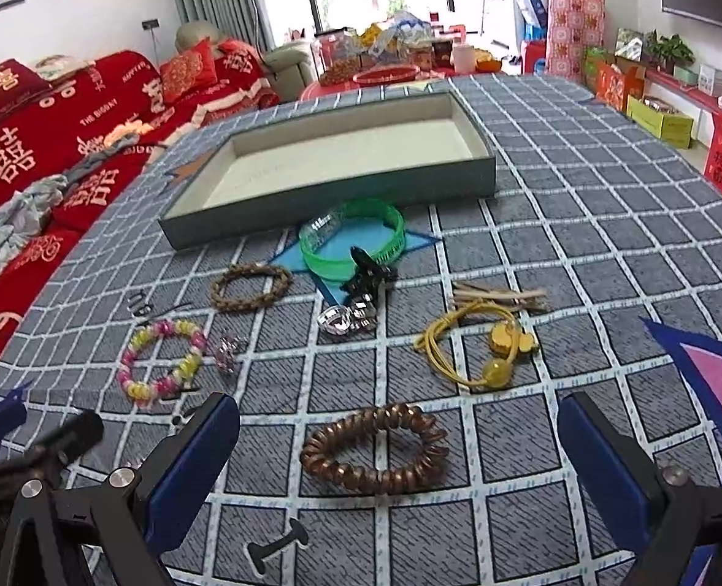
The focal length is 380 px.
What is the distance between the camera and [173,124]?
1379 millimetres

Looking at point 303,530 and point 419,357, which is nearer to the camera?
point 303,530

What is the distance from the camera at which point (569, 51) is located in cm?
188.1

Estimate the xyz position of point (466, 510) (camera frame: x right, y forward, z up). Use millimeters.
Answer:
(40, 127, -86)

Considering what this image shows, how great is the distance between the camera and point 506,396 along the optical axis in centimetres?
15.8

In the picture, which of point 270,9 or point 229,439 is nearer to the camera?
point 229,439

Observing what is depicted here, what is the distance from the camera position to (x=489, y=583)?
104 mm

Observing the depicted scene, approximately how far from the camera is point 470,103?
0.456 metres

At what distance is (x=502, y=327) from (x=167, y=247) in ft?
1.013

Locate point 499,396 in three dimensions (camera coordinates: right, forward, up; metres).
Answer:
(0.062, 0.159, -0.048)

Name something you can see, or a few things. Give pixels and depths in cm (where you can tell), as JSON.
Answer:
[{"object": "braided brown bracelet", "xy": [251, 288]}, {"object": "cluttered table", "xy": [401, 49], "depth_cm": 121.1}, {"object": "bronze coil hair tie", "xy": [376, 456]}, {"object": "yellow cord hair tie", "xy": [481, 349]}, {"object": "pink-and-yellow bead bracelet", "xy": [162, 361]}, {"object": "empty green-walled tray", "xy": [346, 190], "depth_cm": 27.6}]

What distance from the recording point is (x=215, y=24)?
8.658ft

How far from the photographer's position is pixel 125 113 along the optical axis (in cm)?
161.3

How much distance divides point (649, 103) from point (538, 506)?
218.9 centimetres

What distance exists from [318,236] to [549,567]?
0.244 m

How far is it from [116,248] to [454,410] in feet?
1.330

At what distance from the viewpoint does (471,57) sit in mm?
1010

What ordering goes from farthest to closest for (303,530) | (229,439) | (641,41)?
(641,41), (303,530), (229,439)
